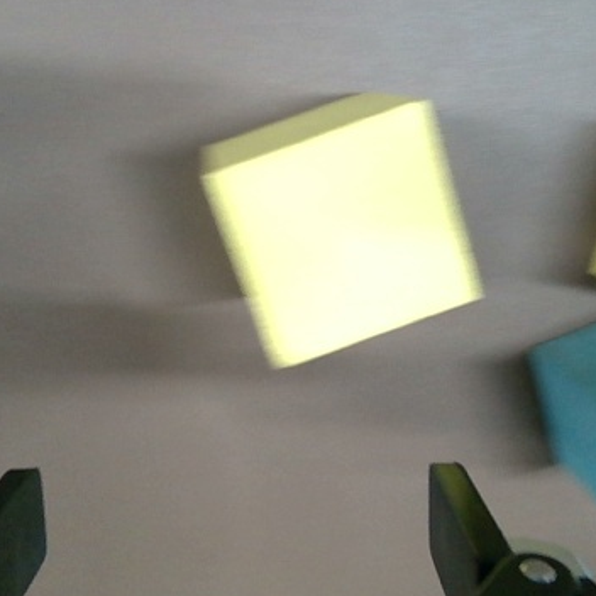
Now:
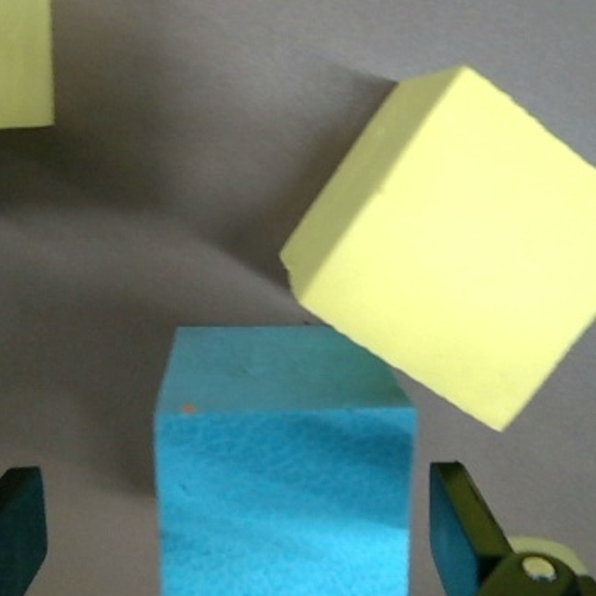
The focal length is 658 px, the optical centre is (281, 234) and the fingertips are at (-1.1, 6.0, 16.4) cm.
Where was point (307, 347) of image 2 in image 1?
out of view
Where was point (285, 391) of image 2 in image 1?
out of view
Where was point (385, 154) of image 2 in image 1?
out of view
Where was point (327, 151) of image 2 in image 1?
out of view
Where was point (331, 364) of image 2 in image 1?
out of view
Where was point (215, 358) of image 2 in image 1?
[593, 364]
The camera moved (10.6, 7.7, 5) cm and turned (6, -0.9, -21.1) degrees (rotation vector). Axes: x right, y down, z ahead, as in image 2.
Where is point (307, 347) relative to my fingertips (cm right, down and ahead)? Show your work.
Match in image 1: out of view, so can't triangulate
Depth ≈ 18.4 cm
Right of the camera = (x − centre x) × depth / focal length = (307 − 281) × 18.4 / 658 = 0.7 cm
Down from the camera = (y − centre y) × depth / focal length = (347 − 234) × 18.4 / 658 = 3.2 cm
From the fingertips = (right, down, depth) − fingertips = (0.7, 3.2, 18.4) − (-1.1, 6.0, 16.4) = (1.8, -2.8, 2.0) cm
Between the fingers? no
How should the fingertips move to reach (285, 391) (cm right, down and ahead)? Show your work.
Match in image 1: out of view, so can't triangulate
Depth ≈ 15.4 cm
Right of the camera = (x − centre x) × depth / focal length = (285 − 281) × 15.4 / 658 = 0.1 cm
Down from the camera = (y − centre y) × depth / focal length = (391 − 234) × 15.4 / 658 = 3.7 cm
From the fingertips = (right, down, depth) − fingertips = (0.1, 3.7, 15.4) − (-1.1, 6.0, 16.4) = (1.2, -2.3, -1.0) cm
Between the fingers? no
